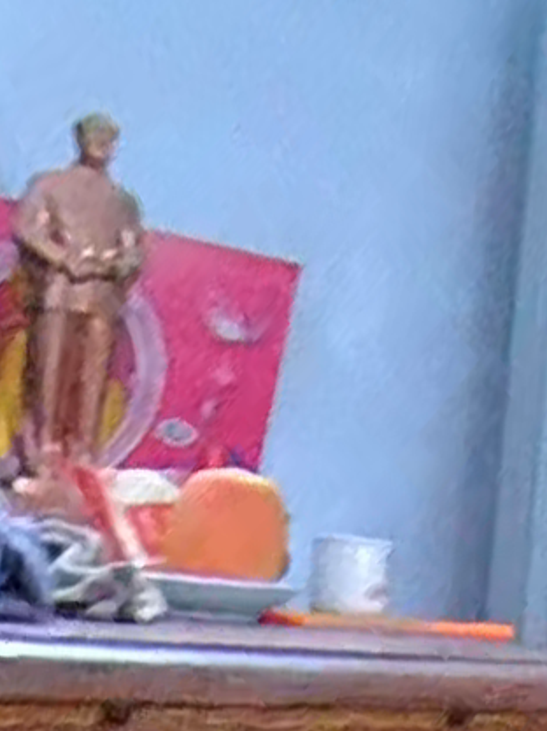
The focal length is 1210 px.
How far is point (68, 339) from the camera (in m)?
0.817
